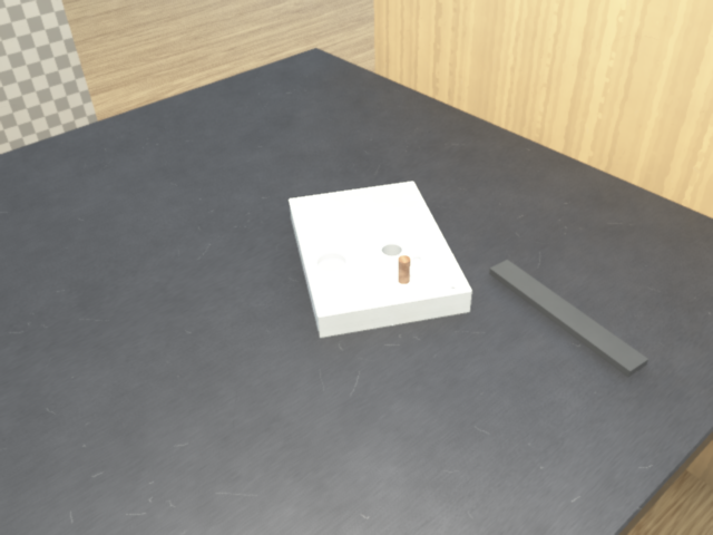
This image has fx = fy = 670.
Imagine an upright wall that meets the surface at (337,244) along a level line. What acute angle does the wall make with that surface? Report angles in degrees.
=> 90
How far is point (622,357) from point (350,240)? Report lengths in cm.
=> 30.1
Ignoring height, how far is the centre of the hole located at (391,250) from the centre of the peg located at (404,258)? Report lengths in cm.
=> 5.3
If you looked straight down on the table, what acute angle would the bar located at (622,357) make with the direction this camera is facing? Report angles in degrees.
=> 33
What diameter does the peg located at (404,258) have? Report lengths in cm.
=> 1.3
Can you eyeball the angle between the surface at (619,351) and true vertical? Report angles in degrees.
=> 90
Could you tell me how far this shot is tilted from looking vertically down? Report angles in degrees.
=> 51
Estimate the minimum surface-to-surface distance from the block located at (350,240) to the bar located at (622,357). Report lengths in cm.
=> 4.1
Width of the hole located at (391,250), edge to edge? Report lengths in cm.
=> 2.3
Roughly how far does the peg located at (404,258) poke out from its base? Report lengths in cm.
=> 2.9
